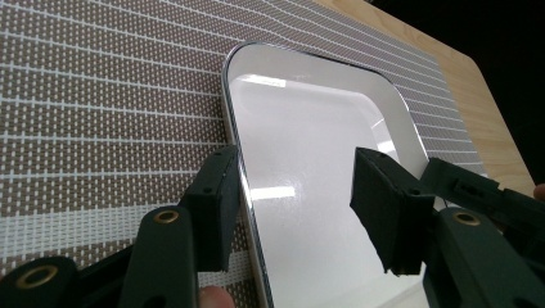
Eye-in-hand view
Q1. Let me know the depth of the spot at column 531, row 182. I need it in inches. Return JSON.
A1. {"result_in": 15.1}

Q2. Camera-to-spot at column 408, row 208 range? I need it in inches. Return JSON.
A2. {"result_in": 2.5}

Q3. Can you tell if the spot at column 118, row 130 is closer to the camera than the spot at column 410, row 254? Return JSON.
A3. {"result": false}

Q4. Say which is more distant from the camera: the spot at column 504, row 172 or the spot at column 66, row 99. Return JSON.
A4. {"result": "spot at column 504, row 172"}

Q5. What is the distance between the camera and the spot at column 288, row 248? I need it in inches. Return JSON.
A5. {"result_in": 5.1}

